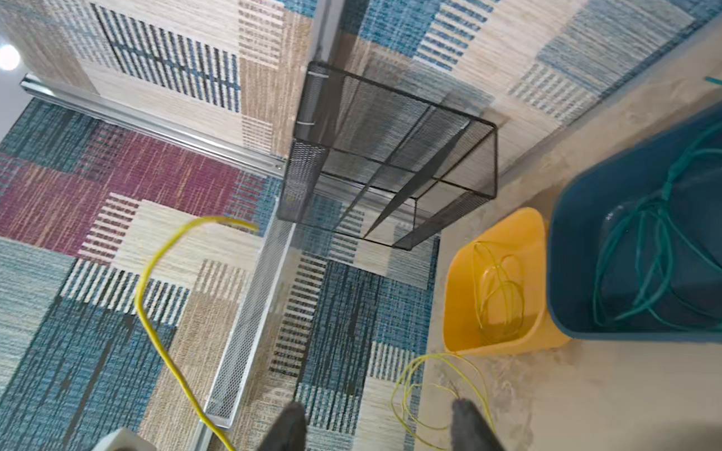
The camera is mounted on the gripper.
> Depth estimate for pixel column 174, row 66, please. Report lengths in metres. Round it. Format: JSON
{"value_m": 0.67}
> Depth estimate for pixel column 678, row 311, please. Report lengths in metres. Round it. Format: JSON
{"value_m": 0.32}
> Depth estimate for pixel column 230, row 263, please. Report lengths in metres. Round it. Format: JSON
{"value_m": 0.83}
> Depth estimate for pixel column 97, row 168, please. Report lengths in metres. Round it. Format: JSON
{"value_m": 0.81}
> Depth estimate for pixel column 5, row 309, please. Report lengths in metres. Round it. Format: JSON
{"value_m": 0.70}
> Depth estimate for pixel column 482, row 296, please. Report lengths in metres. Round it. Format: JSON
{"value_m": 0.63}
